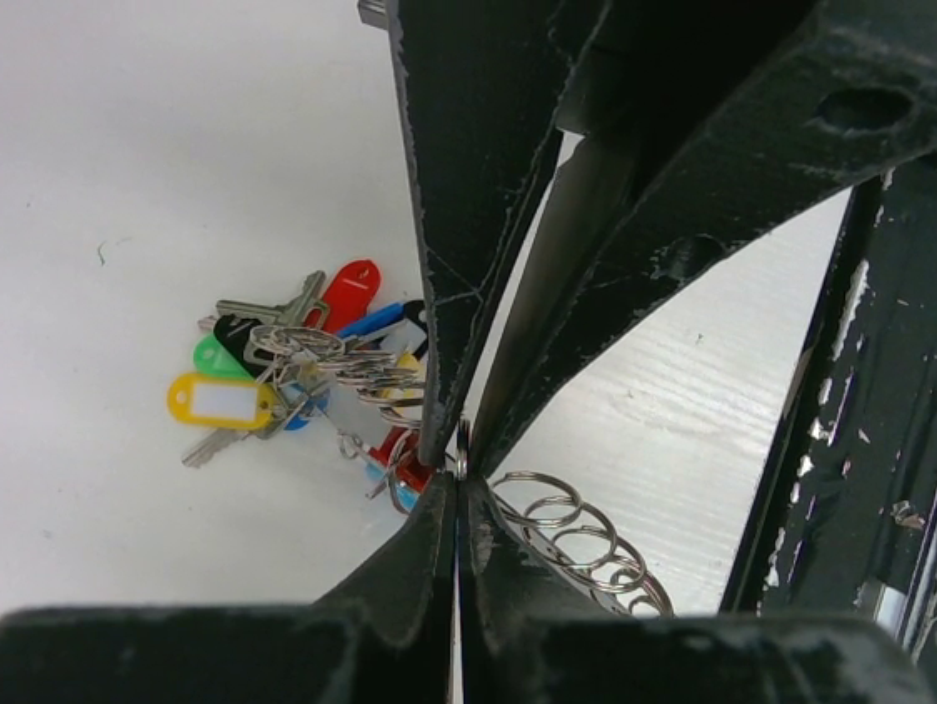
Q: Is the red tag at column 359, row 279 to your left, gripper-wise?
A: yes
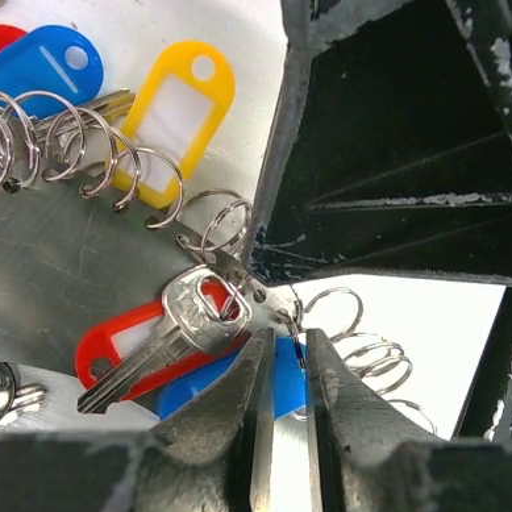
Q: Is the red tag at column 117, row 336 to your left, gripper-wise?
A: yes
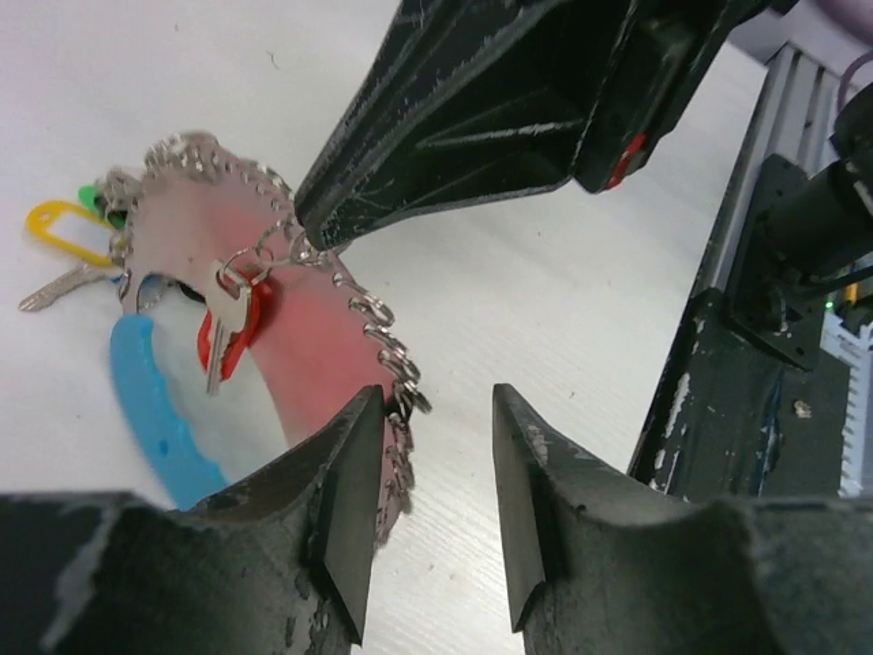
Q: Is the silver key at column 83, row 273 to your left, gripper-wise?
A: yes
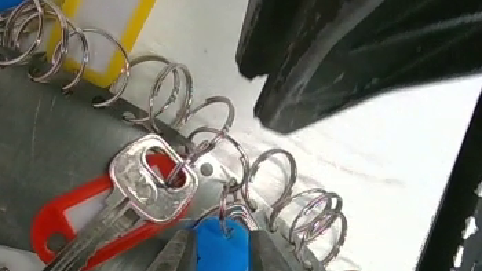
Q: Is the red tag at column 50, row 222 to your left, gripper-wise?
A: yes
